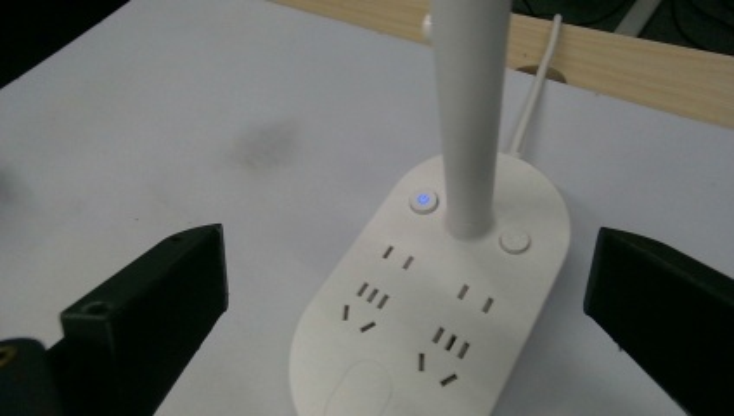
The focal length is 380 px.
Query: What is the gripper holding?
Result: Nothing
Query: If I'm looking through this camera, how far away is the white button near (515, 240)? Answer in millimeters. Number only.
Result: 186
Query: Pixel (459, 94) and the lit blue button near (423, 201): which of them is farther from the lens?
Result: lit blue button near (423, 201)
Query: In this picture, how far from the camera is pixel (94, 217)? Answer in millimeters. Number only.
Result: 314
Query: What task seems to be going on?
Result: Perhaps reaching to press a button
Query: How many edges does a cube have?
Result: 12
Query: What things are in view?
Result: White power strip with a post, buttons, cable, table, black gripper jaws
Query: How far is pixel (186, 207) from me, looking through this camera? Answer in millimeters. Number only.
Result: 294
